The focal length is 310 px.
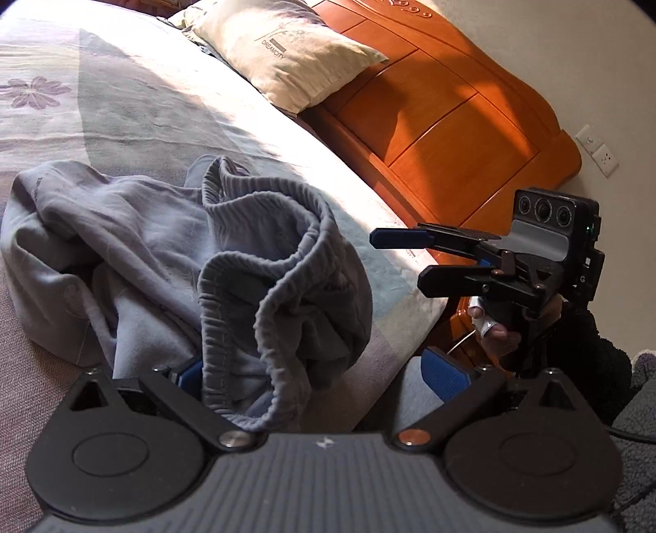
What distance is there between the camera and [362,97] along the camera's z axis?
2.738ft

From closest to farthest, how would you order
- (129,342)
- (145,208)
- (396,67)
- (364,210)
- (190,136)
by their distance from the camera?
(129,342)
(145,208)
(190,136)
(364,210)
(396,67)

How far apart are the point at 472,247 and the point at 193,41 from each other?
4.046 feet

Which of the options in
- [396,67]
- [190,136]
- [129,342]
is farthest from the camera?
[396,67]

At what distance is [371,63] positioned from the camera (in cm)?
74.0

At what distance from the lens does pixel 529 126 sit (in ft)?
2.231

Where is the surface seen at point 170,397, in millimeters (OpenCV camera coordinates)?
(-42, 33, 71)

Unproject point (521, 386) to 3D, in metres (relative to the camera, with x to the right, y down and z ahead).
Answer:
(0.061, 0.034, 0.076)

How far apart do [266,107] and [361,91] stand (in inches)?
13.05

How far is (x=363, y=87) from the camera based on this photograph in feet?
2.723

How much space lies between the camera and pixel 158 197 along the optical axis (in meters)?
0.178

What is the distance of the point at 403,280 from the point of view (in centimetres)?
50.4

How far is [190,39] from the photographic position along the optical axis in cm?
83.0

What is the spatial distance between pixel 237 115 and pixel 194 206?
42.4 centimetres

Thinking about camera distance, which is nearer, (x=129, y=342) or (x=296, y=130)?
(x=129, y=342)

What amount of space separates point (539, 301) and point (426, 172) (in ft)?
2.337

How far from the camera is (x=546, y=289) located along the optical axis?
15.4cm

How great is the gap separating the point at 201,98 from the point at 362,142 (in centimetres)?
52.4

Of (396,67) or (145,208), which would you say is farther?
(396,67)

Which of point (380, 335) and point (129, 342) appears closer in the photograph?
point (129, 342)

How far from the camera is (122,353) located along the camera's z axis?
110mm

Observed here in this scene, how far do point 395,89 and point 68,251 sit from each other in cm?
95.3

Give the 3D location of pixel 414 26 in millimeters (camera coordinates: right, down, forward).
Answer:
(321, -895, 785)
